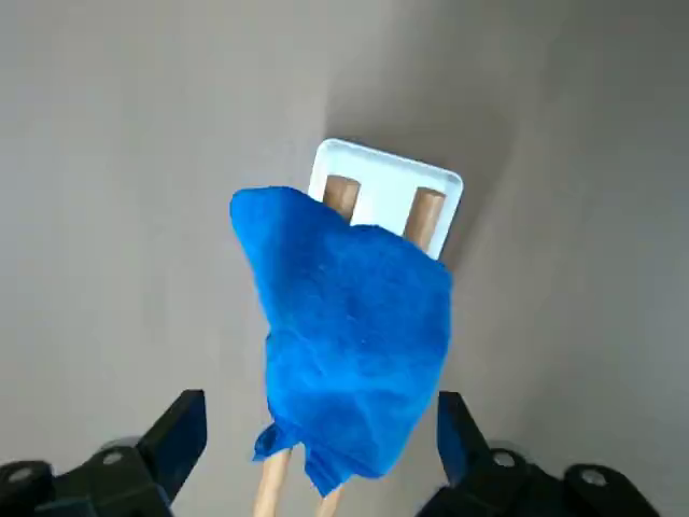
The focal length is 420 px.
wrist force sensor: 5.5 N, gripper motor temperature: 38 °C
<question>Is it the spot at pixel (x=643, y=109) or the spot at pixel (x=352, y=481) that's farther from the camera?</question>
<answer>the spot at pixel (x=352, y=481)</answer>
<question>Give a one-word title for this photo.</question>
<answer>Cloth</answer>
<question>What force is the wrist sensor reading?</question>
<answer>5.5 N</answer>
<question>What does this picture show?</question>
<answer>A blue cloth is draped over two wooden rods attached to a white base, with two black gripper fingers at the bottom of the view.</answer>
<question>Would you say the point at (x=388, y=178) or the spot at pixel (x=39, y=340) is farther from the camera?</question>
<answer>the spot at pixel (x=39, y=340)</answer>
<question>Which has the larger distance to the camera, the spot at pixel (x=370, y=215) or the spot at pixel (x=425, y=237)?</question>
<answer>the spot at pixel (x=370, y=215)</answer>
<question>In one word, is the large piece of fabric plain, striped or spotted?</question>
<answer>Plain</answer>
